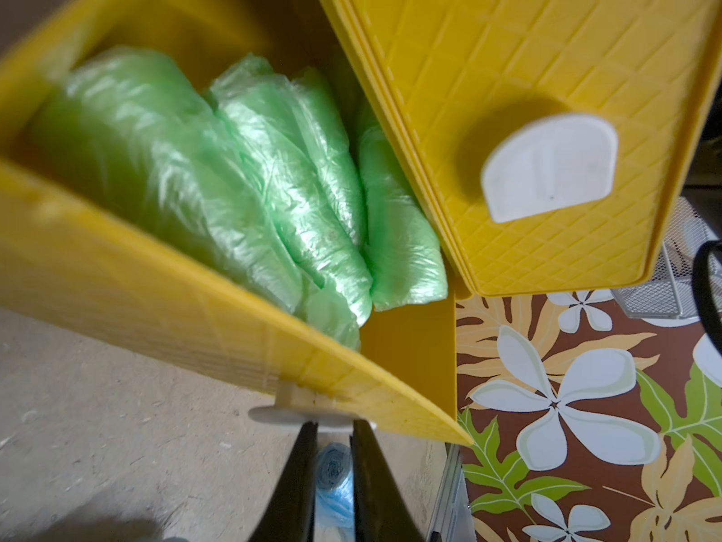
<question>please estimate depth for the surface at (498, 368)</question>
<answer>Roughly 60.3 cm.</answer>
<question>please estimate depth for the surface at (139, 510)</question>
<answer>Roughly 14.4 cm.</answer>
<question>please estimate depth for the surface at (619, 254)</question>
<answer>Roughly 13.7 cm.</answer>
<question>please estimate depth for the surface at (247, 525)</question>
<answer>Roughly 19.8 cm.</answer>
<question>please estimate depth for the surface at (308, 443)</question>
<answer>Roughly 8.1 cm.</answer>
